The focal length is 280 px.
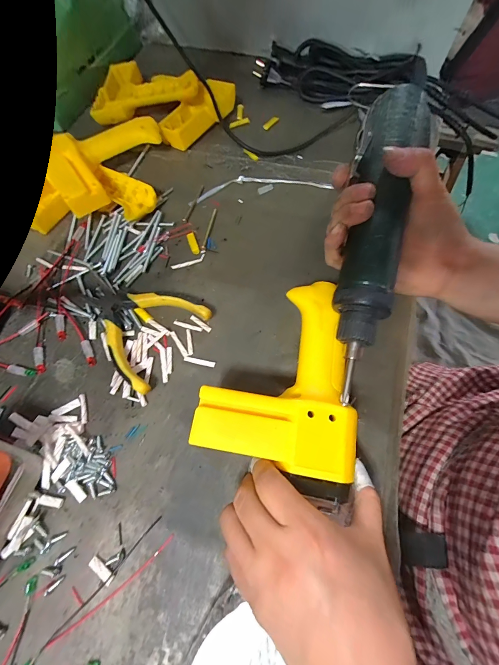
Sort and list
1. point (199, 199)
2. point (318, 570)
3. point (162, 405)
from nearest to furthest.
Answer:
point (318, 570) → point (162, 405) → point (199, 199)

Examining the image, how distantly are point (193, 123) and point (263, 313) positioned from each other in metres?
0.287

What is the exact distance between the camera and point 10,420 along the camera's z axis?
25.4cm

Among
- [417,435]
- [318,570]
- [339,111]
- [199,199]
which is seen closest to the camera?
[318,570]

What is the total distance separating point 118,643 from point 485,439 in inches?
12.69

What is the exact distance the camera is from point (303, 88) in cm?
42.5

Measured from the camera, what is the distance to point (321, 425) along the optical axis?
195mm

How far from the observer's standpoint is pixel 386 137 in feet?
0.717

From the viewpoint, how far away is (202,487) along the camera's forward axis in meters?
0.231

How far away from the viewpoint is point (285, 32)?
569 millimetres

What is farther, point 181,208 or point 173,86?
point 173,86

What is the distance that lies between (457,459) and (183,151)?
0.483m

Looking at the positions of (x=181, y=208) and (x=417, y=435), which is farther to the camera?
(x=181, y=208)

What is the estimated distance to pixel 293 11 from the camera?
0.517 metres

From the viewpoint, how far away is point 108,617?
0.660 ft

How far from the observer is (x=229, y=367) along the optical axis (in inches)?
10.52

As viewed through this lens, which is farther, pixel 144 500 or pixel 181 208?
pixel 181 208

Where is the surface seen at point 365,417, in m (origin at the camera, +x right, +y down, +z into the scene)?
(0.100, 0.073, 0.244)

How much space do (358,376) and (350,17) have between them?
612 mm

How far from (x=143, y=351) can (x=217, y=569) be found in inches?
7.33

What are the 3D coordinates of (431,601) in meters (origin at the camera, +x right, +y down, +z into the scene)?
(0.149, 0.221, 0.233)

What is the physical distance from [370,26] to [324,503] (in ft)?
2.395

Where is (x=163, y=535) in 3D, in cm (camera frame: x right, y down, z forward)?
(-6.6, 15.5, 21.7)
